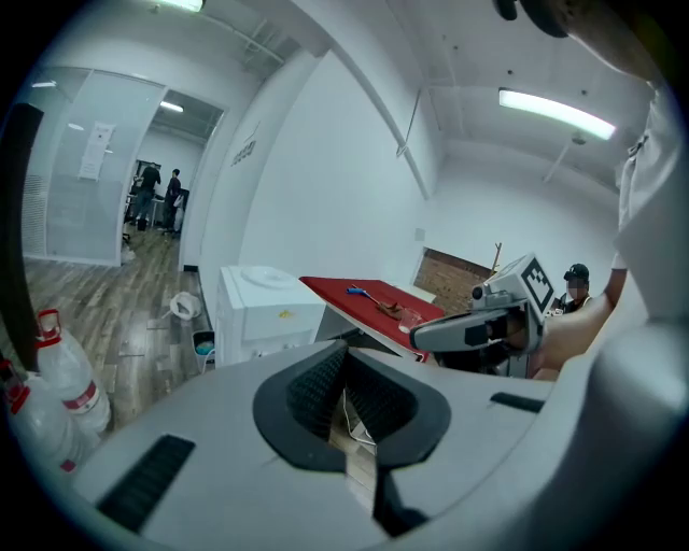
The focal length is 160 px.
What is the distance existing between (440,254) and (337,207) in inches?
85.81

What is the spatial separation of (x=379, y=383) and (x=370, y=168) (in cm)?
138.0

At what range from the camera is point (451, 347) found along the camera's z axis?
0.432 ft

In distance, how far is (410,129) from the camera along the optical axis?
125.8cm

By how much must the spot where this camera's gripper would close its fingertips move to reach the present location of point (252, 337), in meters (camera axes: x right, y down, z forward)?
(-0.248, 0.115, 0.261)

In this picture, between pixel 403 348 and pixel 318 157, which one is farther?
pixel 318 157

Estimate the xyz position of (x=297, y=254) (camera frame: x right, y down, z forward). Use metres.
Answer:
(-0.284, -0.107, 0.938)

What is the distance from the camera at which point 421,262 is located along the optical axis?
8.640 ft

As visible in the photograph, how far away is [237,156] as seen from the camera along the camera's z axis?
1.051m

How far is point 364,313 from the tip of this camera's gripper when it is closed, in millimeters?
696

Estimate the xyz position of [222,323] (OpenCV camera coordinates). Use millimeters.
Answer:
(-366, 152, 405)

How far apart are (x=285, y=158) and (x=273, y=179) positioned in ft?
0.393

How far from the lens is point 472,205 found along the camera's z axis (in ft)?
6.775

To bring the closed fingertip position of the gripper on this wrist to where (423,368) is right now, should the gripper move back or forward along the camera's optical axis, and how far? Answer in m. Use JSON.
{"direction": "back", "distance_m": 0.041}

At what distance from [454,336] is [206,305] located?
1.847 m

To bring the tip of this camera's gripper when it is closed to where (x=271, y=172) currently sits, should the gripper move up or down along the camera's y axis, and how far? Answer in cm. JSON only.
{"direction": "up", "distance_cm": 51.6}

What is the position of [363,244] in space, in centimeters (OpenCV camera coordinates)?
(15.6, -24.6, 141.7)

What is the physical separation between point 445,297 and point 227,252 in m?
2.815

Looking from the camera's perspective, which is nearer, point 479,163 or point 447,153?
point 479,163

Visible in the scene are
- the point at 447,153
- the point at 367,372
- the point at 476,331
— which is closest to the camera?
the point at 367,372

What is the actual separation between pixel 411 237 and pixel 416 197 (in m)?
0.588

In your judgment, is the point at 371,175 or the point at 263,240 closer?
the point at 263,240

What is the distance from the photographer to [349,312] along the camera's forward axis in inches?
30.65

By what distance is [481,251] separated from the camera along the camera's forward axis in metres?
1.997

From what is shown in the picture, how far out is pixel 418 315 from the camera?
711 millimetres

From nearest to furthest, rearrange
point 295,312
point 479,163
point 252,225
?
point 295,312
point 252,225
point 479,163

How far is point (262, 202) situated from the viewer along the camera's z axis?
673mm
